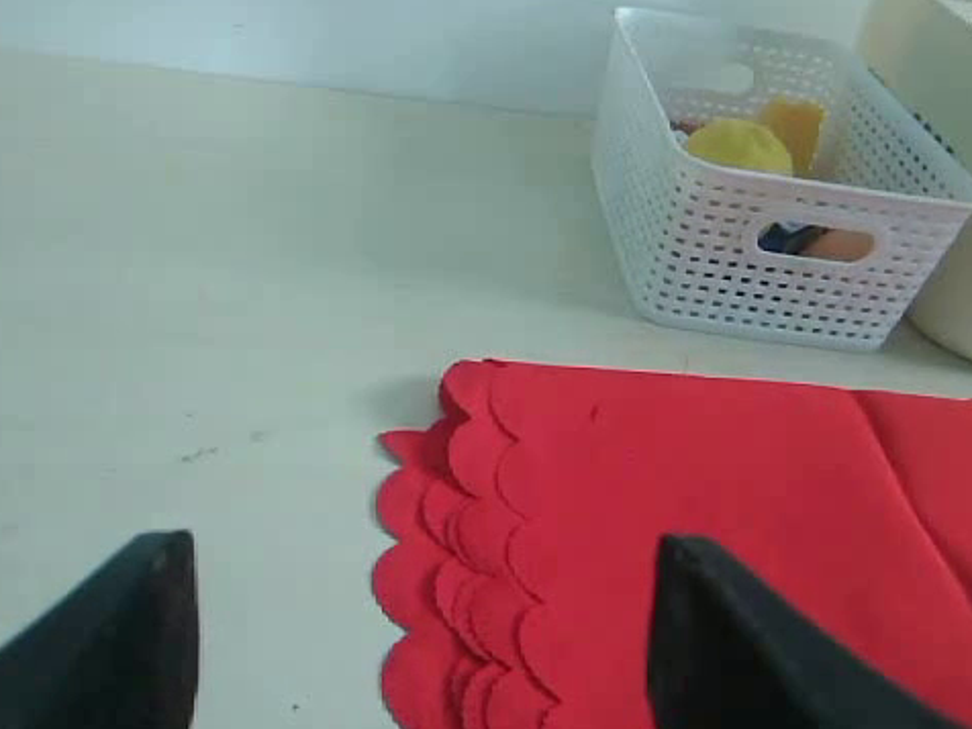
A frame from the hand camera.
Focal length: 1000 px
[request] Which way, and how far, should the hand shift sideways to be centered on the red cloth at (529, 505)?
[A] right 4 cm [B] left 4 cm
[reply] [A]
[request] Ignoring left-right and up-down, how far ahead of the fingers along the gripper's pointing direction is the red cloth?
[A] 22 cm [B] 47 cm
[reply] [A]
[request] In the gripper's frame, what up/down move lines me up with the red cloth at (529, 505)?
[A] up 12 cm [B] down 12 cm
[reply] [B]
